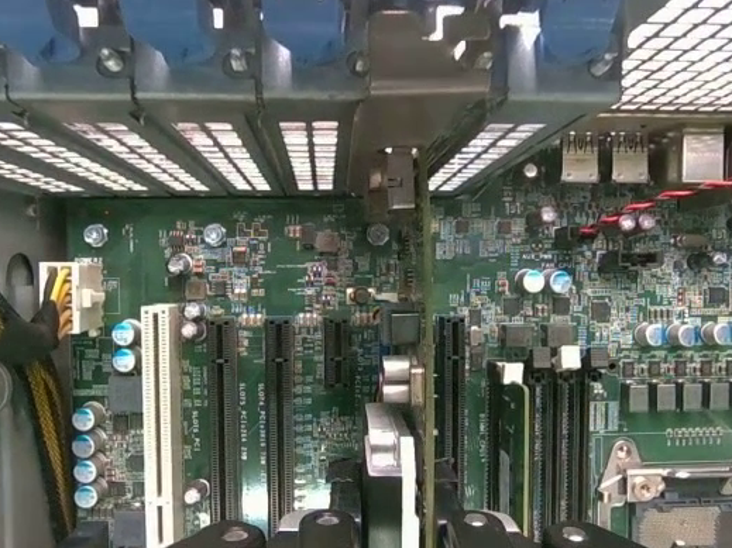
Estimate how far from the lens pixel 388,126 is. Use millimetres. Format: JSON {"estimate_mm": 111}
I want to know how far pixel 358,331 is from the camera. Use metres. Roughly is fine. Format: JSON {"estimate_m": 0.20}
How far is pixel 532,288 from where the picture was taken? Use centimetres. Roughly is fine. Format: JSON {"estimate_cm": 20}
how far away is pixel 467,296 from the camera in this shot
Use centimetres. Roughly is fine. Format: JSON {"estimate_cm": 20}
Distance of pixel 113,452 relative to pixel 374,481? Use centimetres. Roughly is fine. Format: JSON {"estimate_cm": 12}
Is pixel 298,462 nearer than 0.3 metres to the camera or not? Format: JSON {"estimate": true}
